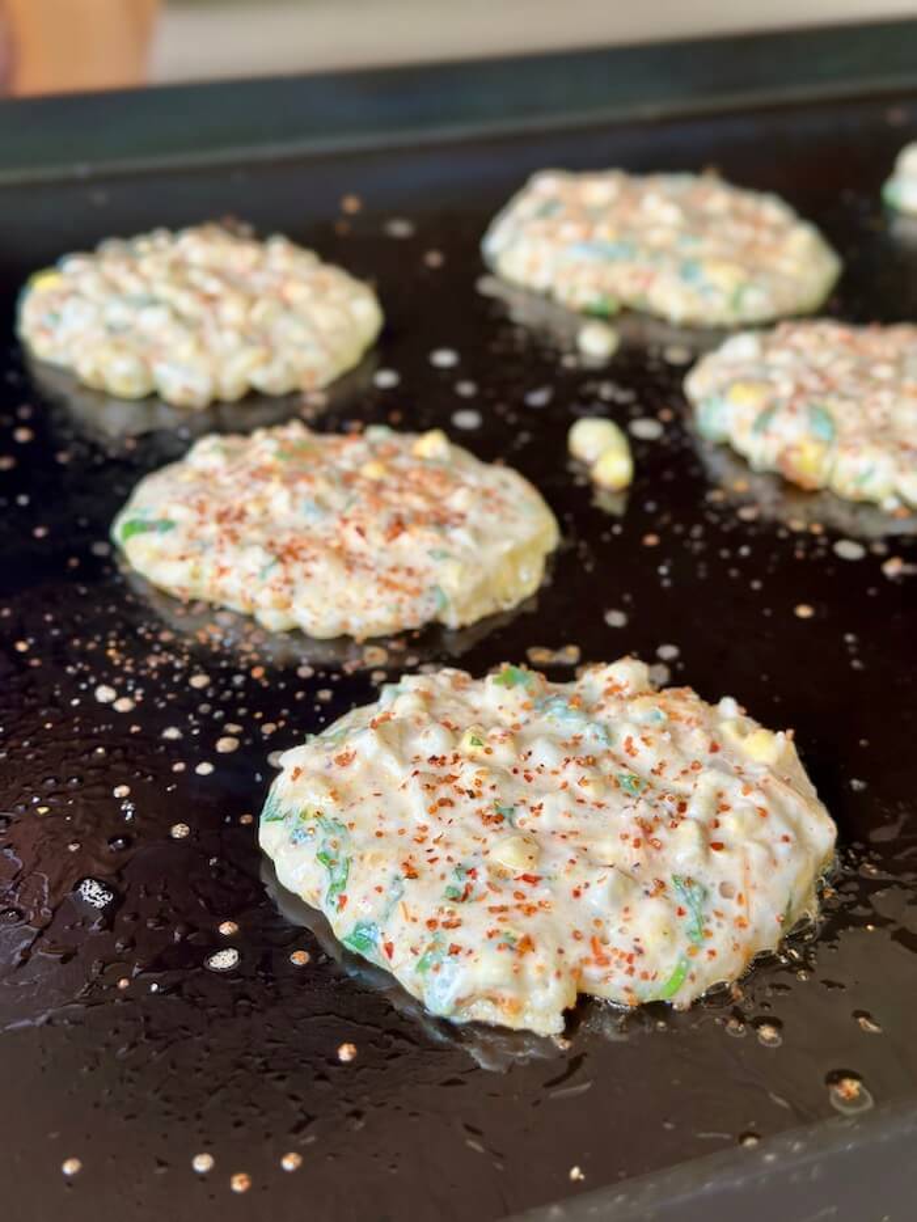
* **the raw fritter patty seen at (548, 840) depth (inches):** 15.5
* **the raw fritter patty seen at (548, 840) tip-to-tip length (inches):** 3.7
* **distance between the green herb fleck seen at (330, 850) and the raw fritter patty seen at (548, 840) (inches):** 1.4
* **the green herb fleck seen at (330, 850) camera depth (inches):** 15.5
